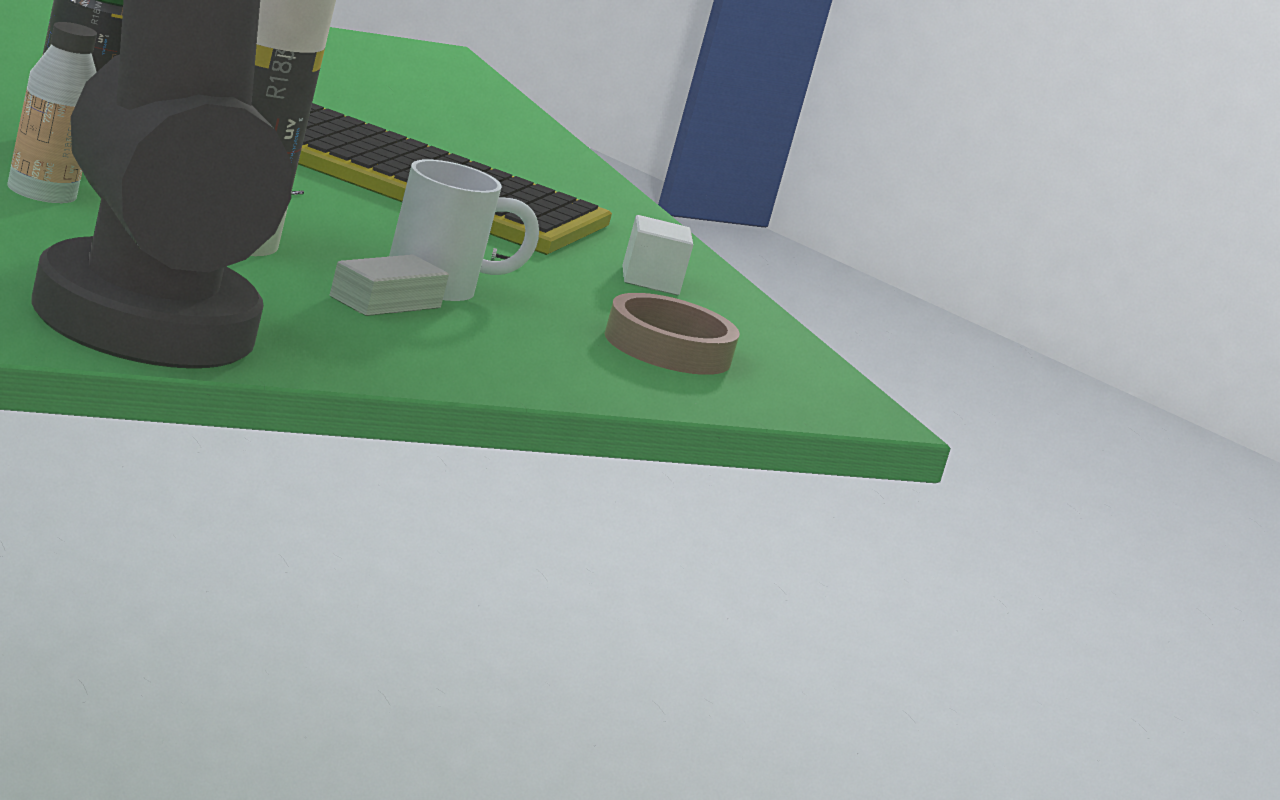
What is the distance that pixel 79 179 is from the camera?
87.89 inches

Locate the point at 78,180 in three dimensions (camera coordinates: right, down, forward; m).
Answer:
(-0.394, -0.154, 2.231)

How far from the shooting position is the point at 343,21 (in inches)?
243.37

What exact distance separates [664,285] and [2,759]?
1026 millimetres

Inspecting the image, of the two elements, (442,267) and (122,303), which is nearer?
(122,303)

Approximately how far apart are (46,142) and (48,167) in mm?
18

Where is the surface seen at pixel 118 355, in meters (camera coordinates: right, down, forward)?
(-0.322, -0.027, 1.963)

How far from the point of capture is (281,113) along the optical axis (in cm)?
218.8

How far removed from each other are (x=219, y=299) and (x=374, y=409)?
0.393ft

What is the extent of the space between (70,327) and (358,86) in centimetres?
81.3

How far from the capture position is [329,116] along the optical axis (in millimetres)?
2557

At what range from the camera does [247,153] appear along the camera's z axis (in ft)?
6.386

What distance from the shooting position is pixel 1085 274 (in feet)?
17.344

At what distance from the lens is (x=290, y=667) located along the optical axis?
11.278 ft

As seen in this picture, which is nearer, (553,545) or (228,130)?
(228,130)

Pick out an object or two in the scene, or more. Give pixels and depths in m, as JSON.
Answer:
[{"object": "cube", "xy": [657, 255], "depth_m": 2.388}]

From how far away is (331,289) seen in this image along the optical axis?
2.180 metres

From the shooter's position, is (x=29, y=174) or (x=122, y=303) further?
(x=29, y=174)
